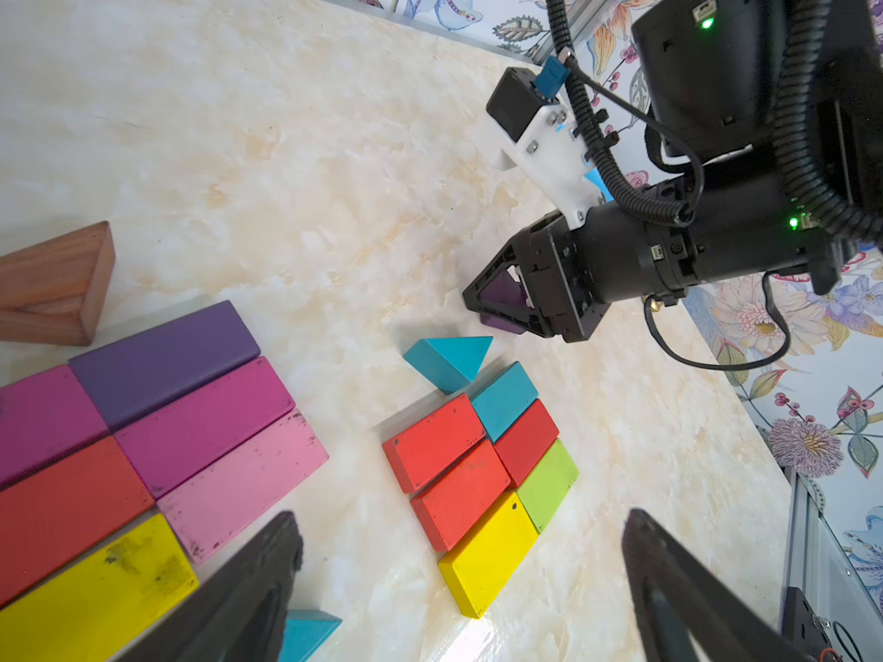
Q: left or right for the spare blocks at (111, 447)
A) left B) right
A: A
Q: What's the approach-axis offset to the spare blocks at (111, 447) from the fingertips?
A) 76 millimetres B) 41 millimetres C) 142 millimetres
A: B
